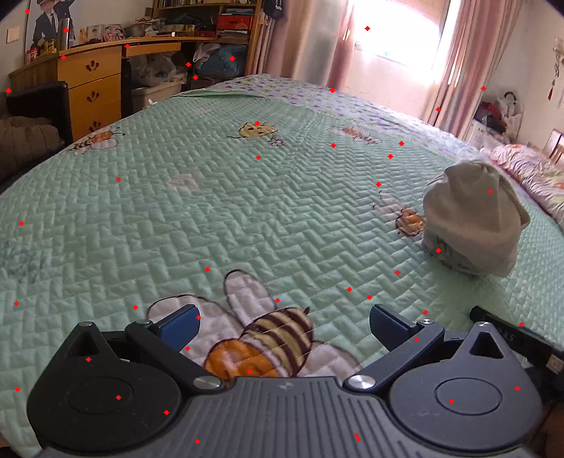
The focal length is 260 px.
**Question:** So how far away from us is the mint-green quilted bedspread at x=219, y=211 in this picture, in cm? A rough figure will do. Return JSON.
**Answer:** {"result_cm": 30}

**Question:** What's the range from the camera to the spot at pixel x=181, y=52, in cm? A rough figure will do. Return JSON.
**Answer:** {"result_cm": 158}

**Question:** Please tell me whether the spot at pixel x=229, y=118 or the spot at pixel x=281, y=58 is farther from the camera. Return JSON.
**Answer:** {"result": "spot at pixel x=281, y=58"}

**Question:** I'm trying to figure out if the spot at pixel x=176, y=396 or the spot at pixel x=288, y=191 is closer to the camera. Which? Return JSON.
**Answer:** {"result": "spot at pixel x=176, y=396"}

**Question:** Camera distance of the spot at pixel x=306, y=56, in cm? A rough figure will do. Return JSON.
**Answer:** {"result_cm": 177}

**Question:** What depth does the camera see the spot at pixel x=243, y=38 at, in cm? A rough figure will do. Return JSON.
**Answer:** {"result_cm": 155}

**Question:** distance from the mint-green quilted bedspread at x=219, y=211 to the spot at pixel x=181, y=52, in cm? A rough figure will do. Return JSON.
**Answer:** {"result_cm": 211}

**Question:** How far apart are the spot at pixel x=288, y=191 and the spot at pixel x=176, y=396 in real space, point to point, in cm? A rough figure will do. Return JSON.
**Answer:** {"result_cm": 33}

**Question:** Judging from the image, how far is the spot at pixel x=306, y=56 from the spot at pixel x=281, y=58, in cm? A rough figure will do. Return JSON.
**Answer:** {"result_cm": 21}

